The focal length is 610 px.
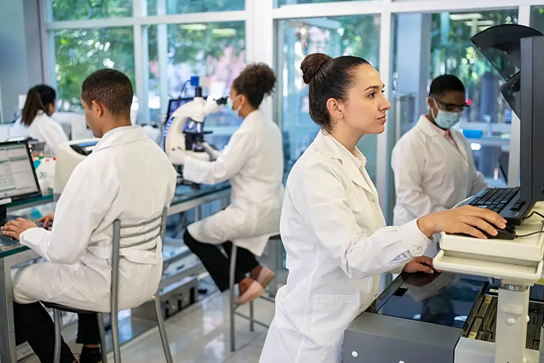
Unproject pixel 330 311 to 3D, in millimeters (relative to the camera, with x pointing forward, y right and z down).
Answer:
(1445, 138, 311)

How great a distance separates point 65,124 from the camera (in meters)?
4.15

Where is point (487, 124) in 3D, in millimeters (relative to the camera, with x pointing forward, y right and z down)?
(3581, 1264, -331)

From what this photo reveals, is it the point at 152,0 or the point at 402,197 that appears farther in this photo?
the point at 152,0

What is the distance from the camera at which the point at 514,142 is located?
317 centimetres

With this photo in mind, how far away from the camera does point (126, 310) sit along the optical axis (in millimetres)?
3550

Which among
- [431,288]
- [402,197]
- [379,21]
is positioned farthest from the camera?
[379,21]

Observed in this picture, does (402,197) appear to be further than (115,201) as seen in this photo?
Yes

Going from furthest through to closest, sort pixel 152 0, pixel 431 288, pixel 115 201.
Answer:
pixel 152 0, pixel 115 201, pixel 431 288

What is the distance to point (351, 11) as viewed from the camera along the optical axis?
3498 mm

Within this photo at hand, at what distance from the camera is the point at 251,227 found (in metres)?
3.07

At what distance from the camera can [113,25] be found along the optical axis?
446 cm

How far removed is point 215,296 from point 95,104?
1.90 metres

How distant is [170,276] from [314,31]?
5.62 ft

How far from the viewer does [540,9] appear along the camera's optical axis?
3.09 meters

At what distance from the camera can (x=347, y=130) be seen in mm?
1515

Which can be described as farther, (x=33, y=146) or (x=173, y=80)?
(x=173, y=80)

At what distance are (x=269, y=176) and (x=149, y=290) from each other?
1053 millimetres

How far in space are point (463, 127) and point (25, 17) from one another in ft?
11.3

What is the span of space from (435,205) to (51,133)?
2462mm

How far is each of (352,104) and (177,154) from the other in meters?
1.86

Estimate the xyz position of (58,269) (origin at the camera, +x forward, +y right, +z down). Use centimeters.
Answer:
(219, -77, 32)

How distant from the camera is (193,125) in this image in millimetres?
3360
